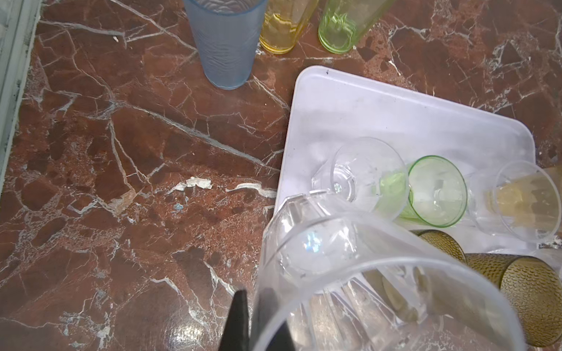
The camera is separated from the spot at pixel (409,47) by 402 mm.
From where the picture was taken, the spot at pixel (498,278) is about 261 mm away.
Between the spot at pixel (537,109) and the spot at pixel (73,17), the nearer to the camera turns out to be the spot at pixel (73,17).
The spot at pixel (73,17) and the spot at pixel (498,278) are 572 mm apart.
The distance from the camera to the spot at pixel (530,271) comes out to 269 mm.
The spot at pixel (299,27) lies at roughly 304 mm from the camera.
The spot at pixel (33,74) sits 280 mm from the camera.
